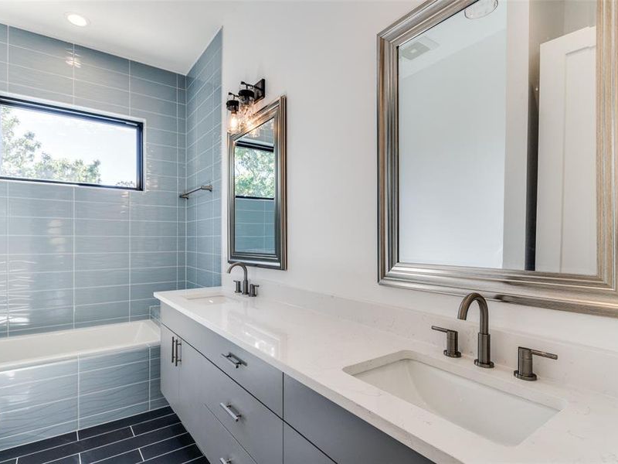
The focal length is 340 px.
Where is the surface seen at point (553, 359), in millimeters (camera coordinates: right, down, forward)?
(614, 321, 861)

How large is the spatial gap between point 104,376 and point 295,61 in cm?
240

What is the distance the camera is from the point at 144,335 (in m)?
3.02

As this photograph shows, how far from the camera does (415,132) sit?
4.06ft

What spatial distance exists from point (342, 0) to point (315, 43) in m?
0.23

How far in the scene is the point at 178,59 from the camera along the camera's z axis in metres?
3.23

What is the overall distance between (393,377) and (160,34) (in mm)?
3089

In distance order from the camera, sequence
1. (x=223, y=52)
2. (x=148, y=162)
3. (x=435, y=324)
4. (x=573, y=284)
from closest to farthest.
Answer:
(x=573, y=284), (x=435, y=324), (x=223, y=52), (x=148, y=162)

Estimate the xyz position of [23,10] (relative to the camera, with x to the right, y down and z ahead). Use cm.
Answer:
(-211, -163, 252)

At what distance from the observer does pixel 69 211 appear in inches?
115

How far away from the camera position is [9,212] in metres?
2.69

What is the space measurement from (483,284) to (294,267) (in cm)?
104

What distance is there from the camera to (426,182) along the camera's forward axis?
1.20m

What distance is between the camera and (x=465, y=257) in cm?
109

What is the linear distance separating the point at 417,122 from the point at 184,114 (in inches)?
116

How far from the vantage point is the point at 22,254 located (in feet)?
9.00

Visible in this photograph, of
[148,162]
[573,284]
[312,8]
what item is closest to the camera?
[573,284]

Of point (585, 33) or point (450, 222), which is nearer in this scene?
point (585, 33)

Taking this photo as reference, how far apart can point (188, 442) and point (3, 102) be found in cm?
295

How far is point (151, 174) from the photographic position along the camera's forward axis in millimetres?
3315

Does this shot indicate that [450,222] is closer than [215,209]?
Yes

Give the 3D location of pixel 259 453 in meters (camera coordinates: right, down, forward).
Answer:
(-0.16, 0.73, 1.13)

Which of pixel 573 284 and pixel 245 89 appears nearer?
pixel 573 284
